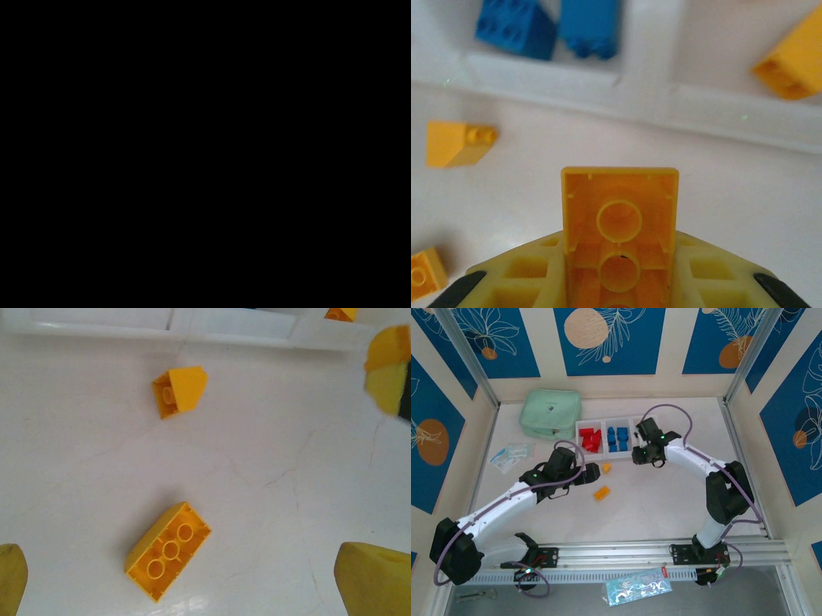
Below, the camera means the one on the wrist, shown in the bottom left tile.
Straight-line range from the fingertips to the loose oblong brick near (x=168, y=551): 5 in.
